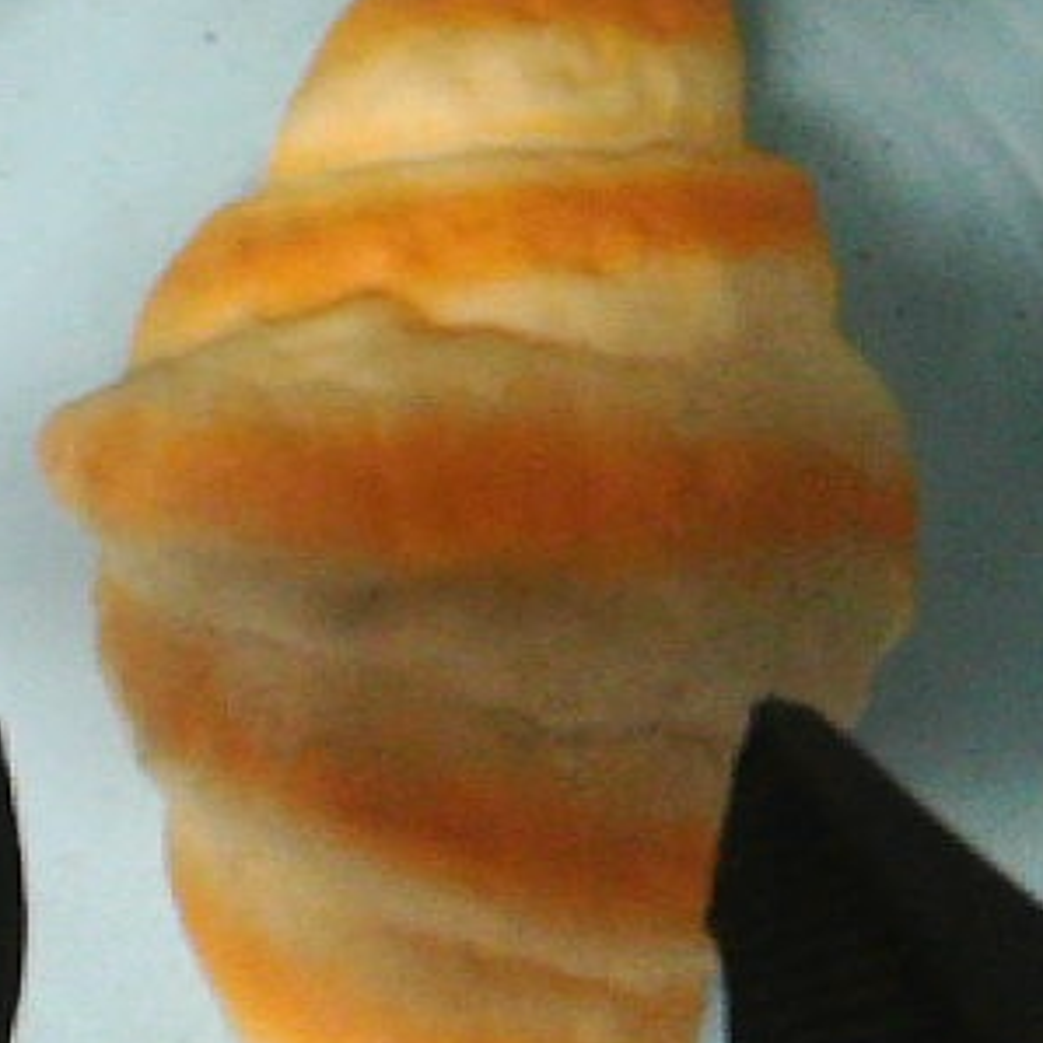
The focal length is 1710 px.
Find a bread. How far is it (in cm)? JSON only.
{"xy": [495, 463], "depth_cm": 14.2}
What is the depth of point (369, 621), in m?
0.143
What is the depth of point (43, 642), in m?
0.189
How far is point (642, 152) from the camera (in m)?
0.156
